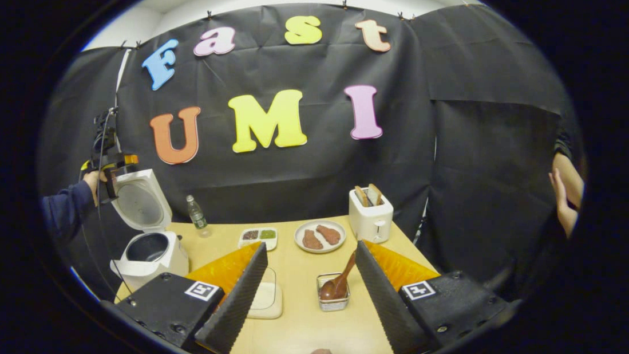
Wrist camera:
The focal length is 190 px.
What's the range from the camera to the surface at (312, 247)? Give it in centimeters. No need to be exact. Use a full sentence. Relative to the camera, the surface at (312, 247) sits at a depth of 64cm.
Which lies at the greater depth: the surface at (170, 215) or the surface at (336, 180)? Use a full sentence. In this photo, of the surface at (170, 215) and the surface at (336, 180), the more distant one is the surface at (336, 180).
Along the viewing direction, how far away is the surface at (330, 103)? Give it in centimeters. No need to be exact. Use a full sentence. The surface at (330, 103) is at a depth of 83cm.
What distance separates the surface at (415, 194) from the camera? Give it in centimeters. No need to be exact. Use a full sentence. The camera's distance to the surface at (415, 194) comes out to 103cm.
Tell me the distance from the viewpoint to the surface at (292, 278). Give it in centimeters. No need to be exact. Use a full sentence. The surface at (292, 278) has a depth from the camera of 50cm.
What's the depth of the surface at (236, 239) in this frame? Give it in centimeters. No need to be exact. Use a full sentence. The surface at (236, 239) has a depth from the camera of 70cm.
